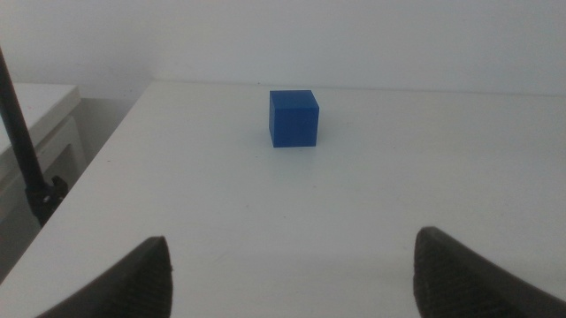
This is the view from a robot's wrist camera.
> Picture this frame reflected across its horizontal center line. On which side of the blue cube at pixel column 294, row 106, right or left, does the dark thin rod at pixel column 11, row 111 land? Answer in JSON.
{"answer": "left"}
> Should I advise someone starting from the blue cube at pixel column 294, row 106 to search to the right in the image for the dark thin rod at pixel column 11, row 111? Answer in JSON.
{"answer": "no"}
